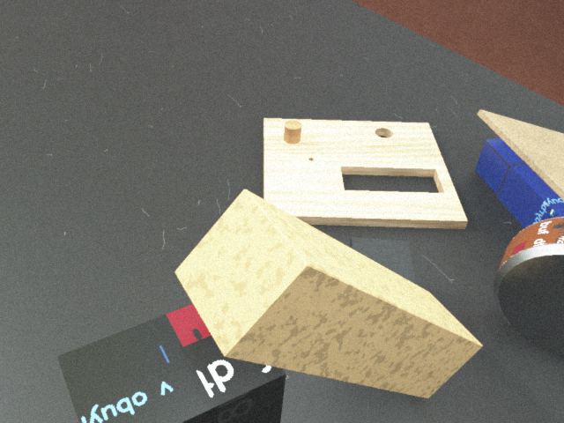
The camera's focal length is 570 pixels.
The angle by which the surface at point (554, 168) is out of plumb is 69 deg.
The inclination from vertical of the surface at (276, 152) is 90 deg.
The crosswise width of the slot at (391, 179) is 32 mm.
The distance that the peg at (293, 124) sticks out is 15 mm.
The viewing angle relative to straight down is 49 deg.
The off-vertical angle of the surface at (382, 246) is 90 deg.
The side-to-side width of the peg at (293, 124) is 15 mm.
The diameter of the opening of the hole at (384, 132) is 17 mm.
